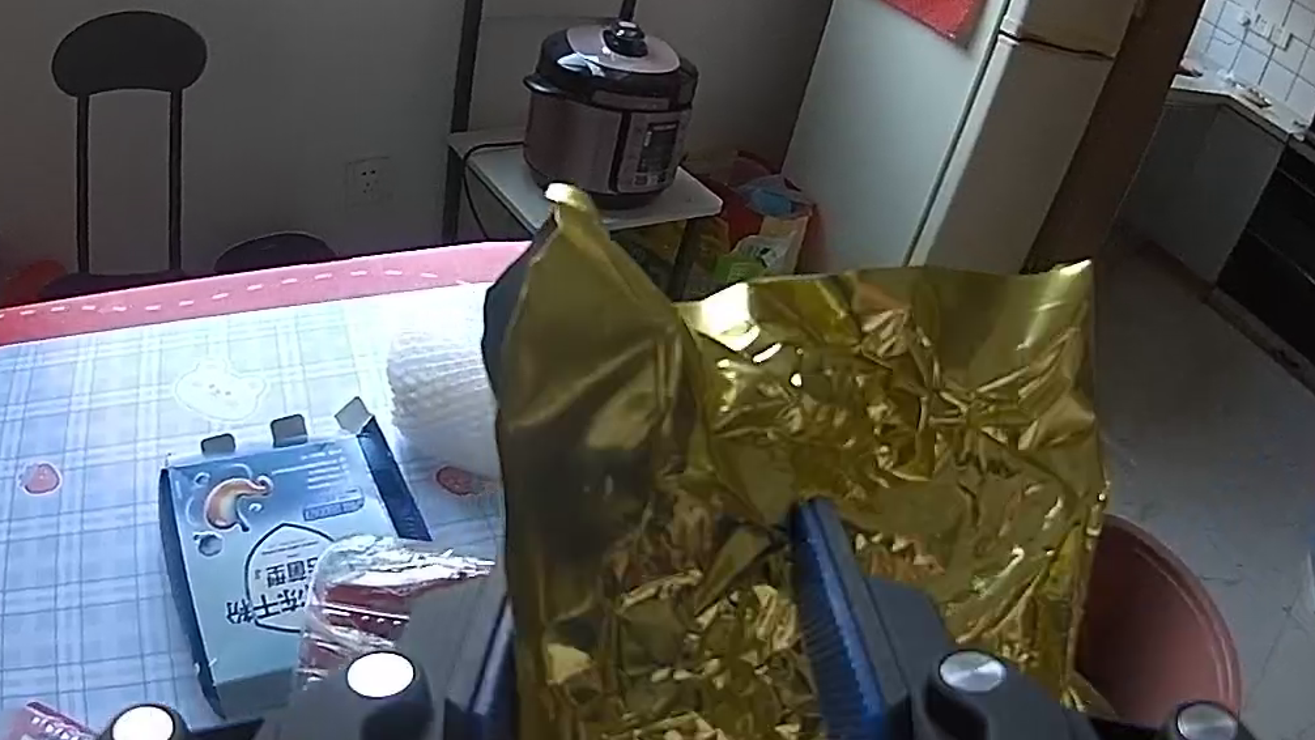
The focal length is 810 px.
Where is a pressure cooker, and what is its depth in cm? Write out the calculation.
Position in the image: (611, 92)
Edges: (529, 92), (686, 130)
Size in pixels = sqrt((686 - 529)**2 + (130 - 92)**2) = 162 px
Actual size ~ 26.1 cm
Distance from the camera = focal length * actual size / size in pixels = 810 * 26.1 / 162 = 130.5 cm
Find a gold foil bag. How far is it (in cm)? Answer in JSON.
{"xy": [931, 399], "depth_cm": 13.4}
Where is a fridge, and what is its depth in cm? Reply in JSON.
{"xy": [931, 151], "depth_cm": 154.6}
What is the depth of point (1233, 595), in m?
1.510
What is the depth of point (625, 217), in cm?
135.0
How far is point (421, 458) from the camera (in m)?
0.465
